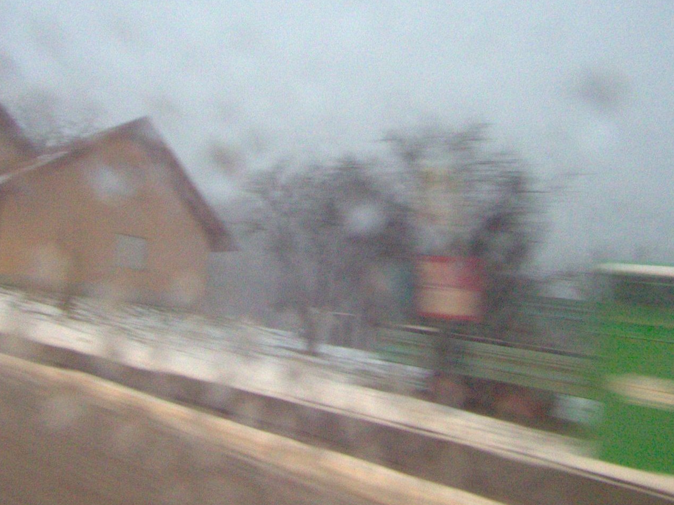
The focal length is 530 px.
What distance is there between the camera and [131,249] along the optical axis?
2028 centimetres

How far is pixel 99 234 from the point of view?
63.1ft

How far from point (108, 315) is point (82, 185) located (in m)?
5.64

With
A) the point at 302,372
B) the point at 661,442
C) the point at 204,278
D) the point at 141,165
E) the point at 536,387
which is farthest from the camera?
the point at 204,278

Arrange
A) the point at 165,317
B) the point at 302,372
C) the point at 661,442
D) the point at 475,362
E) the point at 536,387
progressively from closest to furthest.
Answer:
the point at 661,442 → the point at 536,387 → the point at 475,362 → the point at 302,372 → the point at 165,317

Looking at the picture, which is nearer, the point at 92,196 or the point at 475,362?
the point at 475,362

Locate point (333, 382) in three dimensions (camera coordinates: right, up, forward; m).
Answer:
(-0.07, -1.99, 8.24)

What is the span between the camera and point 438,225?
646cm

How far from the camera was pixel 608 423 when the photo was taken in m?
5.35

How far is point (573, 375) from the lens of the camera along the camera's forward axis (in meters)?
7.04

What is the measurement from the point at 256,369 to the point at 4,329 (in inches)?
185

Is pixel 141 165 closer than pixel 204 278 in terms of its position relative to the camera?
Yes

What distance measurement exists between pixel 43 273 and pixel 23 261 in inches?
29.1

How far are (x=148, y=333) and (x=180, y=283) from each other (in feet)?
33.8

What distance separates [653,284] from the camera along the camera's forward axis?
606 cm

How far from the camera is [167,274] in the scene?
70.6ft

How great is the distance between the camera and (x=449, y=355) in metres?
6.18

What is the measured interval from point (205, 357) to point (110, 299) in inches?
485

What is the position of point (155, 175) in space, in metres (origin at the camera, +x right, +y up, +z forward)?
(-7.38, 2.99, 21.14)

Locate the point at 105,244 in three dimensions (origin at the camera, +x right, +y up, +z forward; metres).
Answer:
(-8.70, 0.28, 19.38)

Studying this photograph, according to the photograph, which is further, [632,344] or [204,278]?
[204,278]

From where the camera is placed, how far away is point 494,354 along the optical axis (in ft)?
24.8

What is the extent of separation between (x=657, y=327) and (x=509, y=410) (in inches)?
100
